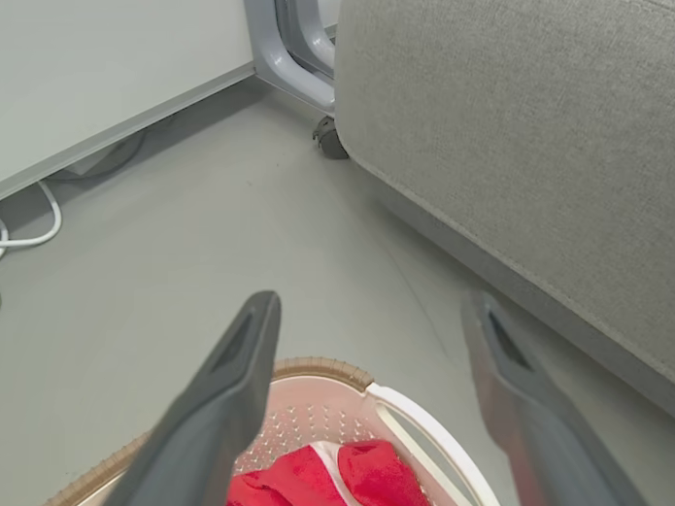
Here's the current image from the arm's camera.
Of the two, the surface at (642,174) and the surface at (124,148), which one is farther back? The surface at (124,148)
Length of the straight line joining the surface at (642,174) and the surface at (205,31)? Report lengths in centimetres. No need to be exact. 56 cm
Give the depth of the surface at (404,82) relative to the camera. Report lengths in centimetres. No need to be exact. 39 cm
What is the direct line distance between the surface at (202,412) and the surface at (404,82)? Report lengths in centimetres. No need to be exact. 36 cm
depth from camera for the surface at (168,208)
Report lengths in centimetres. No need to be exact. 64 cm
distance camera the surface at (205,31)
Report lengths in centimetres. No need to be exact. 63 cm
